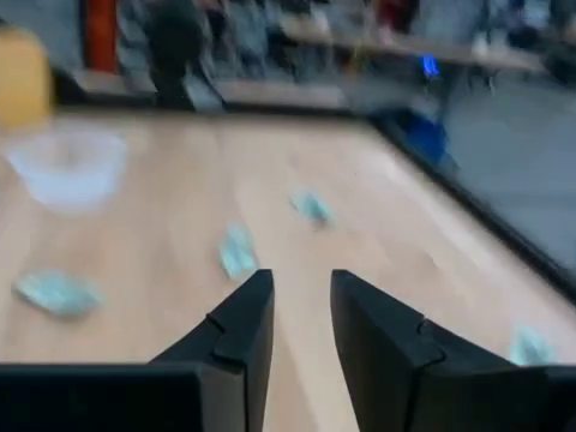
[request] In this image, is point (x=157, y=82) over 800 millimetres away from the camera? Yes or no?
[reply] no
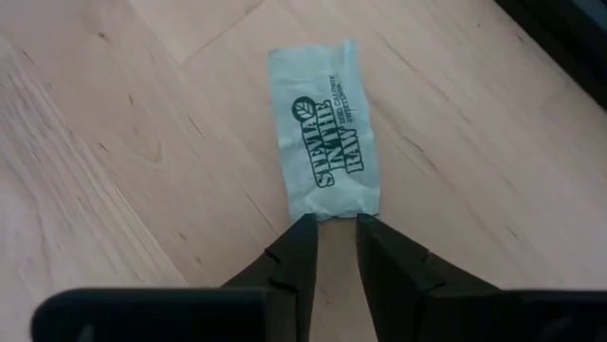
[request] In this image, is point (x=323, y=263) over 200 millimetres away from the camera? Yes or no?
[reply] no
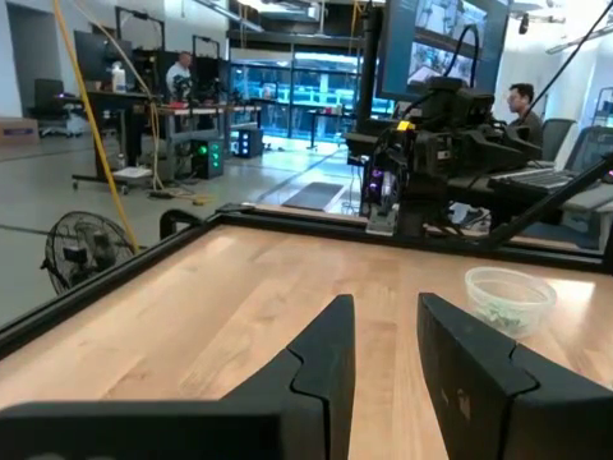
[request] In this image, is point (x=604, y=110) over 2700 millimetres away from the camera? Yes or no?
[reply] yes
